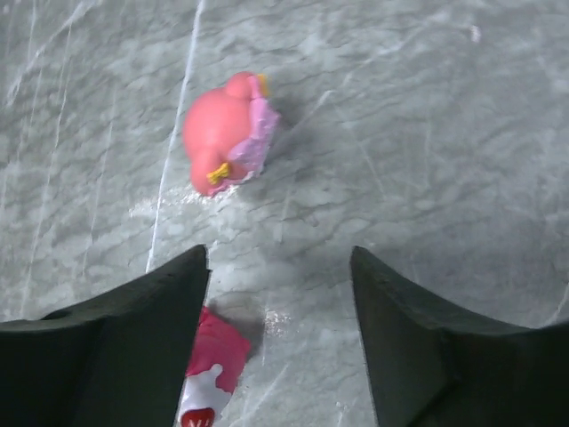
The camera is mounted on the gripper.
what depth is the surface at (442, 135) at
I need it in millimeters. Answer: 188 millimeters
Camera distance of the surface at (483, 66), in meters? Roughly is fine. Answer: 0.19 meters
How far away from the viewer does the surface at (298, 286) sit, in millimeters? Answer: 197 millimeters
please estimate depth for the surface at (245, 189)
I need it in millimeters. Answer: 200 millimeters
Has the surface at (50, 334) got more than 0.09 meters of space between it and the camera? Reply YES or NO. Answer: NO
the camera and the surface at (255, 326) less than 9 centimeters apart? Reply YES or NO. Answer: NO
